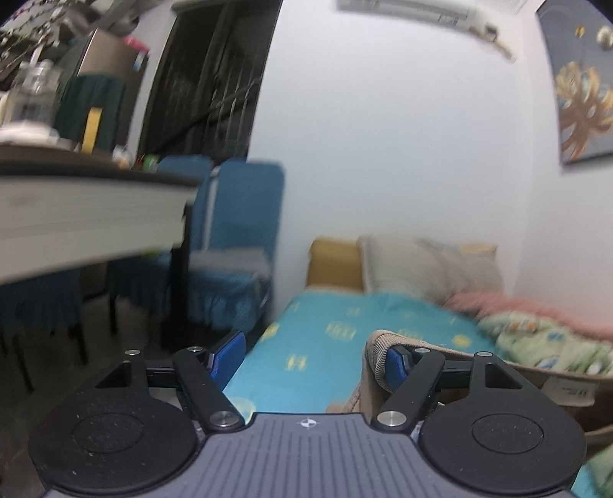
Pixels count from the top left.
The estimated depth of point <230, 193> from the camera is 138.0 centimetres.
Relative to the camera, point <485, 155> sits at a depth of 118.3 centimetres.
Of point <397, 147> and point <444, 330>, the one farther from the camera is point <397, 147>.
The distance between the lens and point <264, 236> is 140.1 centimetres.
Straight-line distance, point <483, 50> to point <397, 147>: 91.0 centimetres.
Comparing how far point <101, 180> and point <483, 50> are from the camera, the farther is point <483, 50>.
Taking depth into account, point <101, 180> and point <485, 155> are 156.0 centimetres apart.
